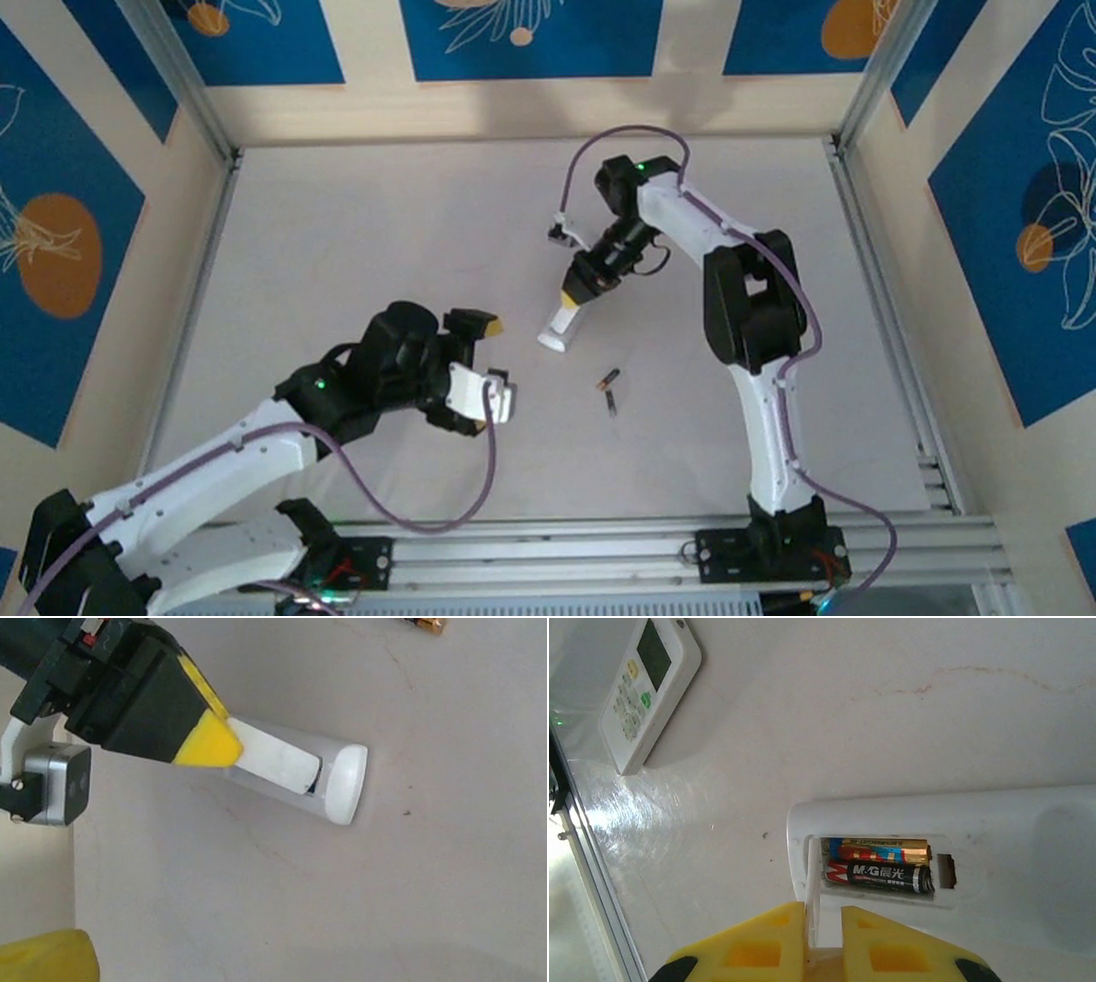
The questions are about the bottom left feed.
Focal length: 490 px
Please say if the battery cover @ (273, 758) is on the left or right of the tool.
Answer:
Should be left.
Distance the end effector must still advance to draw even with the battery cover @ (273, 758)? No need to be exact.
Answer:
Close to 0.19 m.
